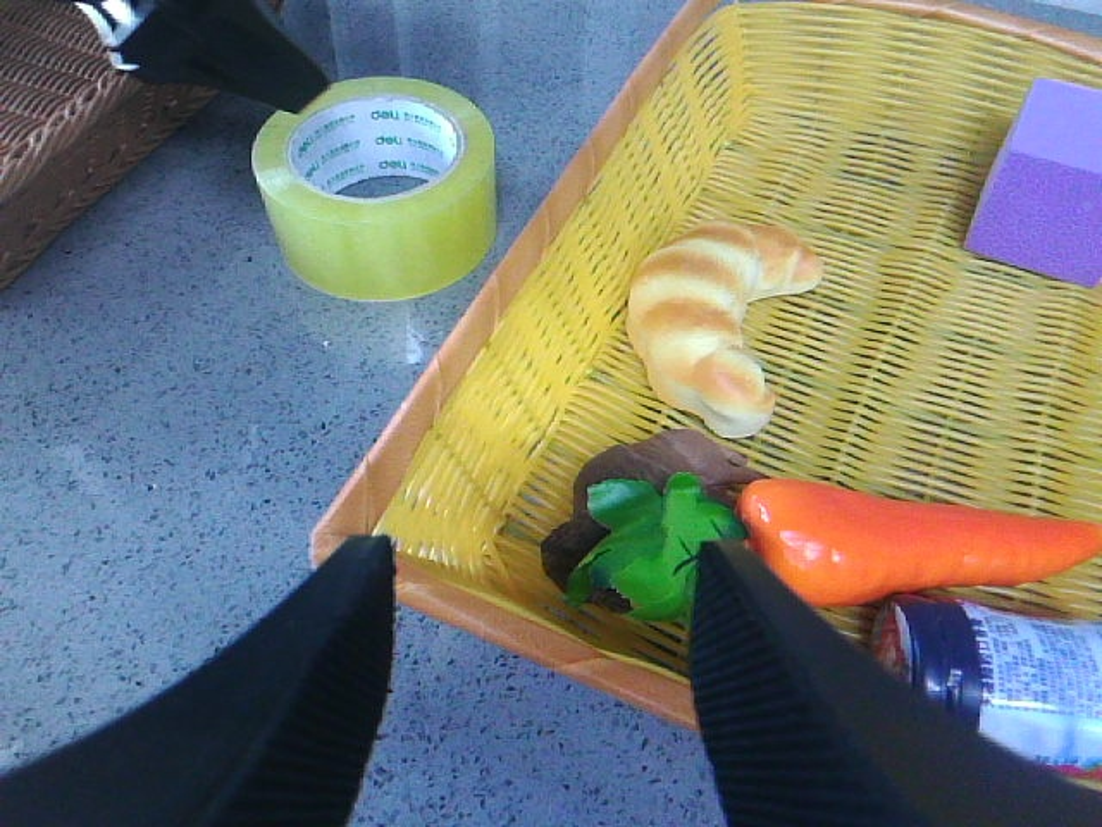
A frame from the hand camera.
nearer the camera? the can or the tape The can
The tape less wide than 10 inches? Yes
What depth would a depth sensor at the camera report for the green leafy toy? I need it in inches. Roughly is fine. Write numbers in words. Ten inches
How far away from the viewer does the carrot sit? I need it in inches. Roughly is fine. Write numbers in words. Eleven inches
